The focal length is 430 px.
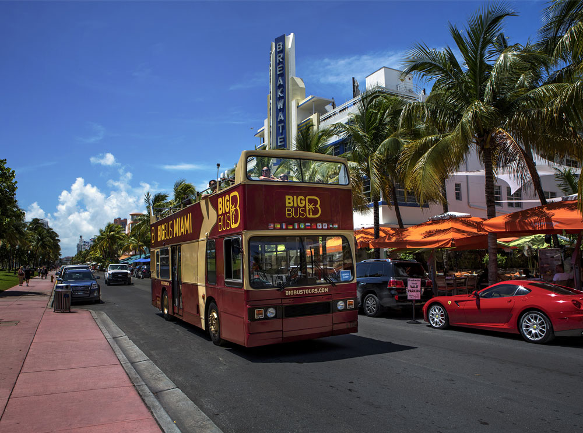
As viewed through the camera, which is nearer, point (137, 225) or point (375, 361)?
point (375, 361)

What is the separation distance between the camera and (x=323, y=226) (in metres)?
8.52

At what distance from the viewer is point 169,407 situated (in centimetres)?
565

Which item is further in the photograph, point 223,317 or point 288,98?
point 288,98

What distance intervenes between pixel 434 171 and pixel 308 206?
7.32m

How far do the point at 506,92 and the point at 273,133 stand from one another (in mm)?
22559

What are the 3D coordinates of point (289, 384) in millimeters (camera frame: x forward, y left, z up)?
(6461, 30, -2505)

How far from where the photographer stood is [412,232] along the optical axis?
15875 mm

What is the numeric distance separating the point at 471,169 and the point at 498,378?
26.8 meters

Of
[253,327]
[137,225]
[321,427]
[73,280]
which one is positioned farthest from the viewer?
[137,225]

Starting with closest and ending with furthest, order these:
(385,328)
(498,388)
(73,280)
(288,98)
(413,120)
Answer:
(498,388) < (385,328) < (413,120) < (73,280) < (288,98)

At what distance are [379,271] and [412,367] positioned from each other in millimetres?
6904

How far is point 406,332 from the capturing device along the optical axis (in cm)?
1097

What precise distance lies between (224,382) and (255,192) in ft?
10.9

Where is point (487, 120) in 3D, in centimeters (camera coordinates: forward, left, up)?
(1300, -589, 289)

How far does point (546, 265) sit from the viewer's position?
47.4 feet

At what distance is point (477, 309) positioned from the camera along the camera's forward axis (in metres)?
10.4

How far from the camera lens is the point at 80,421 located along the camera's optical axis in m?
4.98

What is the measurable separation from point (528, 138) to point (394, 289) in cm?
623

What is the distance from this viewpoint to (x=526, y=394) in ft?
19.0

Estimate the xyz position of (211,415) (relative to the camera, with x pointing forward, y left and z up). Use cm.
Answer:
(532, 98, -244)

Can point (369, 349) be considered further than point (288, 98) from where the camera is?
No

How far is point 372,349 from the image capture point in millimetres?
8781
